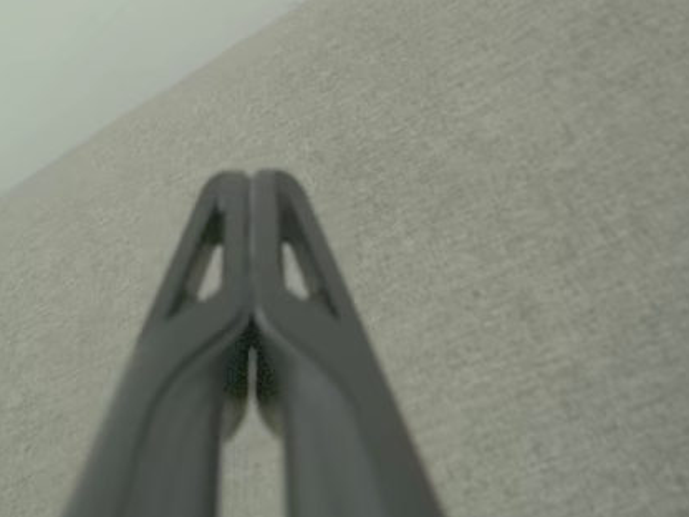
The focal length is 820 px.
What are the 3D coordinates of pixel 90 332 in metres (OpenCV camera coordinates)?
(-0.105, 0.030, 0.331)

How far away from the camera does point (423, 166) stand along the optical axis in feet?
0.928

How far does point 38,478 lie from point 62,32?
457 mm

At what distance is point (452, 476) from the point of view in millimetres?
209

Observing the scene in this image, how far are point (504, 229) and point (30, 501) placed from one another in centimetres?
18.7

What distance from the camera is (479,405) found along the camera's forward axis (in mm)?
216

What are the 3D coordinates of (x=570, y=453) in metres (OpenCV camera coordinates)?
(0.050, 0.043, 0.198)

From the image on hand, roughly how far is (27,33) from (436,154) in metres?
0.488

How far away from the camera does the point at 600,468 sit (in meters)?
0.193

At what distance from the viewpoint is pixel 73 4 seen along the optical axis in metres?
0.623

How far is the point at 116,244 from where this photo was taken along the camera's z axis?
1.216 feet

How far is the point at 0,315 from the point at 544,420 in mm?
281

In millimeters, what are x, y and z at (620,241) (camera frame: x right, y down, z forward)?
(71, -5, 223)

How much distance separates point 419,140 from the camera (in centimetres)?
29.2

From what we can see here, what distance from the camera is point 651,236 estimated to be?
0.719ft

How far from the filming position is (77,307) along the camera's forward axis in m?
0.352

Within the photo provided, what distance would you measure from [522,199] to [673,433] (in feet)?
0.272

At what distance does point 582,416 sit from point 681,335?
0.030 m
